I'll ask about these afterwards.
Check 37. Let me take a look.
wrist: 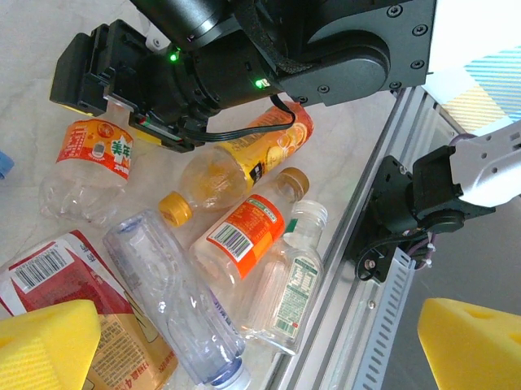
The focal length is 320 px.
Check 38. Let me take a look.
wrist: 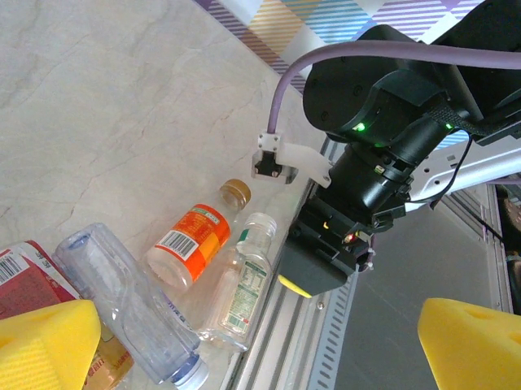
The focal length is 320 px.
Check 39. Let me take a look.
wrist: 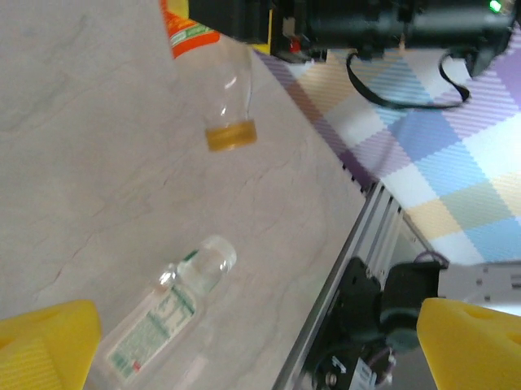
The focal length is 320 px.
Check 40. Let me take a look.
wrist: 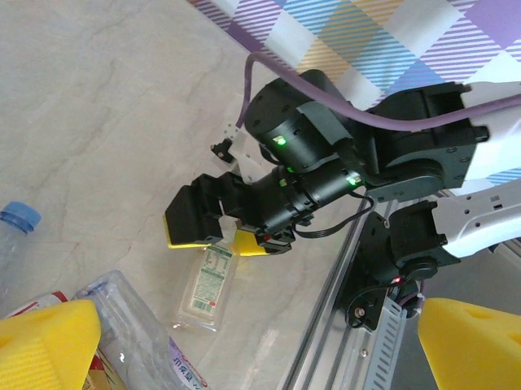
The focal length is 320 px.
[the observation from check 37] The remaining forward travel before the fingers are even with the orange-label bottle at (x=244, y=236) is 18.4 cm.
